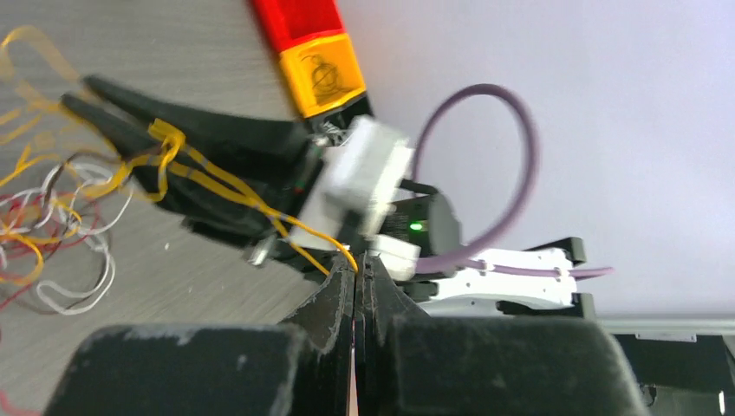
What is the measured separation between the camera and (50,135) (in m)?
0.363

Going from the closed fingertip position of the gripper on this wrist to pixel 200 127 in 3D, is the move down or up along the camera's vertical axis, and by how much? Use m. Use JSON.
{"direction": "up", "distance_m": 0.061}

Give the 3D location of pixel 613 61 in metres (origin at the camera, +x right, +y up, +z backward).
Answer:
(0.447, 0.268, -0.675)

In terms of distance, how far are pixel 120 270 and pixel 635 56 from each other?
0.857m

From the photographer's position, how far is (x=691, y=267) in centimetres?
73.5

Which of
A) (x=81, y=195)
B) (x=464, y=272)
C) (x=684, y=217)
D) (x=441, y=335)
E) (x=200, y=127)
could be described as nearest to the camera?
(x=441, y=335)

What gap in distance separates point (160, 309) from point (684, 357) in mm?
1100

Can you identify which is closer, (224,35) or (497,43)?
(224,35)

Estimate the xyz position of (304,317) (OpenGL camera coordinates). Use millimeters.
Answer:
(-13, -23, -79)

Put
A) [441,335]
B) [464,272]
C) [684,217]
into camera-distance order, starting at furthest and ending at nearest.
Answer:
[684,217], [464,272], [441,335]

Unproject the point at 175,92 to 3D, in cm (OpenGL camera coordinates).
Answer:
(-25.4, 15.4, -49.2)

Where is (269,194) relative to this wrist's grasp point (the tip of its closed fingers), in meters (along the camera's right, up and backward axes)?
(-0.048, 0.026, -0.048)

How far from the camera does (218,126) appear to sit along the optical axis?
0.201 m

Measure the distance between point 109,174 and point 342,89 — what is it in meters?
0.499

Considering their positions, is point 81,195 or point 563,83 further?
point 563,83

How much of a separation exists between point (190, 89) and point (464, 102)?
54.3 centimetres

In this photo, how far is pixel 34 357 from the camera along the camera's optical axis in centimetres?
32.8

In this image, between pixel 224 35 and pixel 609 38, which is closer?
pixel 224 35

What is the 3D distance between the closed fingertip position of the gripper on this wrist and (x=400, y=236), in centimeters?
9.8

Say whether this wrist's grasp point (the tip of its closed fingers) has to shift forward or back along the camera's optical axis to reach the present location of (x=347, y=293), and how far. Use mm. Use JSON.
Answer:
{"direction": "back", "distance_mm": 52}

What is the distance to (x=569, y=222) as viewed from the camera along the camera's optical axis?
799 mm

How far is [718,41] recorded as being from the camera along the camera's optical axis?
0.611m

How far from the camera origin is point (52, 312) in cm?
34.4

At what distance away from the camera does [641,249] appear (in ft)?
2.489

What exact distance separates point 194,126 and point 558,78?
72.6 centimetres

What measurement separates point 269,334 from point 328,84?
2.674ft

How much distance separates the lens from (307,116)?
0.695m
